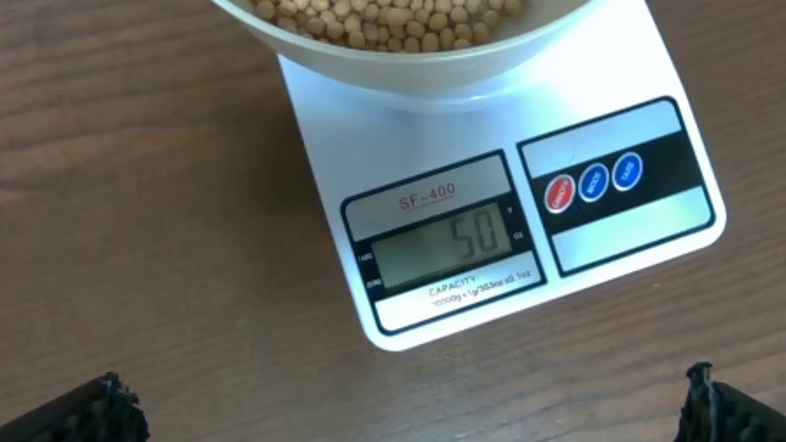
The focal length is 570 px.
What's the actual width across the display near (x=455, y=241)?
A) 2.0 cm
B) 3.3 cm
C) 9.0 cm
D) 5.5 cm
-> A) 2.0 cm
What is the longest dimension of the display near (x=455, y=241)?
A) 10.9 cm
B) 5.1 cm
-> B) 5.1 cm
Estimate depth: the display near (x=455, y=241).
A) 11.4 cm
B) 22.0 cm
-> B) 22.0 cm
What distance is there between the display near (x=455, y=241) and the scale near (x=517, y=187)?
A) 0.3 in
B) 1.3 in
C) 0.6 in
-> B) 1.3 in
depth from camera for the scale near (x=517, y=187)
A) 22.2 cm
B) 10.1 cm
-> A) 22.2 cm
